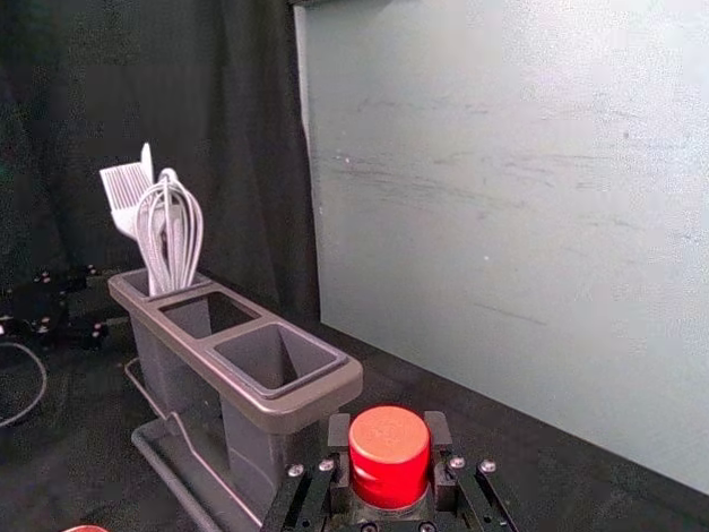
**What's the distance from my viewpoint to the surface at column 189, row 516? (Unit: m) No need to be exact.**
approx. 0.33 meters

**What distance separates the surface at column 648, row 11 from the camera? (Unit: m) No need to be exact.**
approx. 0.52 meters

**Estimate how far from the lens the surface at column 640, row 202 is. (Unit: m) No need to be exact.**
approx. 0.58 meters

